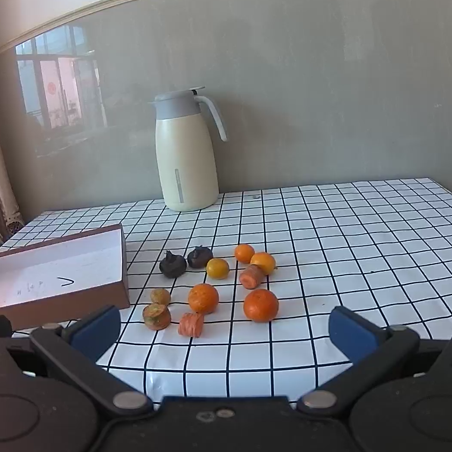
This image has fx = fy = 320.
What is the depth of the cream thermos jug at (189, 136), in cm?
70.7
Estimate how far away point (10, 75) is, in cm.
70.7
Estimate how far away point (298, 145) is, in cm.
75.7
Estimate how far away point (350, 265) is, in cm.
45.9
